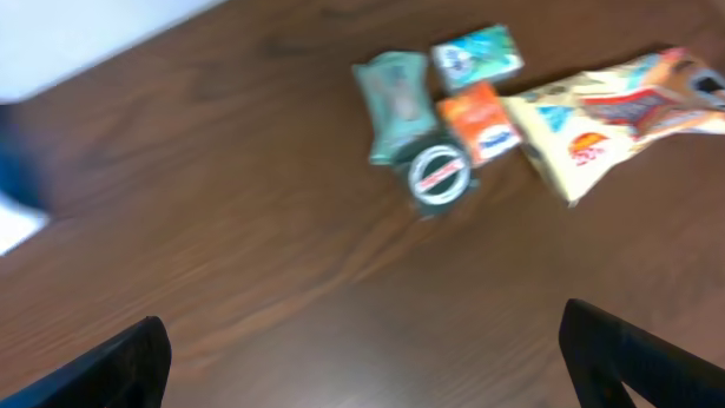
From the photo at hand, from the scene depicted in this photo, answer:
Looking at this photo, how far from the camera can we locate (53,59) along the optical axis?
0.39 m

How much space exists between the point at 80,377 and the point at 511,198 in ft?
1.28

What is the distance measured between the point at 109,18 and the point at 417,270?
15.77 inches

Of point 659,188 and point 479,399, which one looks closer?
point 479,399

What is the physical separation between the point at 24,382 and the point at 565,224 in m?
0.56

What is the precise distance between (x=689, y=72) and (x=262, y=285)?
18.69 inches

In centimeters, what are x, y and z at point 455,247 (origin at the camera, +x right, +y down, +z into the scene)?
(9.4, 4.3, 38.9)

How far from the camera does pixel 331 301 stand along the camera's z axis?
0.38m

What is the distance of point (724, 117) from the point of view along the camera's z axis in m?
0.35

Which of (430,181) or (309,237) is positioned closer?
(430,181)

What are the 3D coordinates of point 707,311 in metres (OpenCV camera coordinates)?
(0.334, 0.104, 0.374)

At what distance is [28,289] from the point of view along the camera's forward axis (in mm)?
385

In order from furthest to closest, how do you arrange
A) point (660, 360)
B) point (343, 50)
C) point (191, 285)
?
1. point (343, 50)
2. point (191, 285)
3. point (660, 360)

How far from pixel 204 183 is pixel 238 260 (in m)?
0.09

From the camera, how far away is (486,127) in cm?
37.6

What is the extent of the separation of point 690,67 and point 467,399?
394 millimetres

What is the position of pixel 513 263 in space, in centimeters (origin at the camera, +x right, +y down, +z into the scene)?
(15.1, 6.0, 38.5)

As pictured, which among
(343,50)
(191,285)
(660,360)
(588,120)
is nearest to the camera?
(660,360)

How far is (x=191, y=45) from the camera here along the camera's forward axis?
1.407ft

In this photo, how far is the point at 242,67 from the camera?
1.392ft

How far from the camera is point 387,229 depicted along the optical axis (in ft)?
1.29

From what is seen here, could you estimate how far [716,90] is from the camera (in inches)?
14.45
